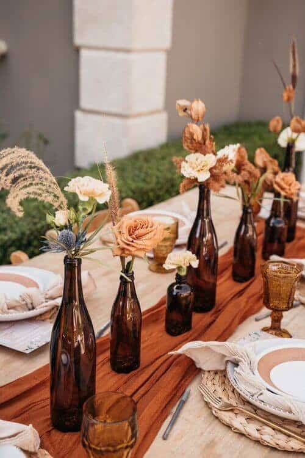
How long is the brown glass bottle located at (72,353) from one end to the other?
a. 1.0 ft
b. 0.3 ft
c. 0.6 ft
d. 0.4 ft
-> a
i wonder if the brown glass bottle located at (72,353) is wider than 0.1 ft
a. Yes
b. No
-> a
Judging from the image, how far is the silver knife located at (176,413) from the dried pampas grass plume located at (113,189)?
a. 2.8 ft
b. 1.3 ft
-> b
what length is the amber tumbler located at (279,292)
a. 0.8 ft
b. 1.4 ft
c. 2.5 ft
d. 0.5 ft
-> d
